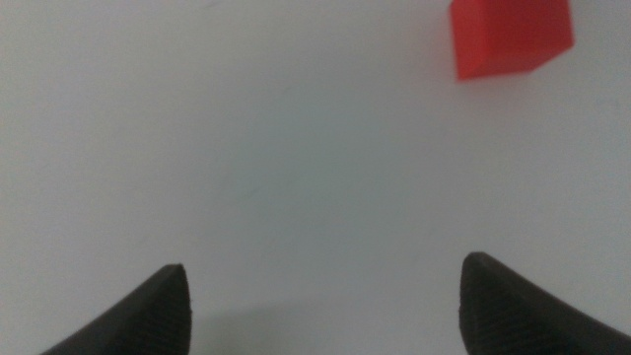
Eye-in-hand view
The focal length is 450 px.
Prompt: What lateral correction lines the TCP up with the red cube at pixel (x=511, y=33)?
(A) 0.10 m left
(B) 0.10 m right
Response: (B) 0.10 m right

Prompt: In the tool frame, what's the up-or-down component of the offset to the red cube at pixel (x=511, y=33) from the tool axis?
(A) 0.05 m up
(B) 0.05 m down
Response: (A) 0.05 m up

Prompt: In the direction the gripper is pointing, how far off is the red cube at pixel (x=511, y=33)?
(A) 0.09 m
(B) 0.15 m
(C) 0.05 m
Response: (B) 0.15 m

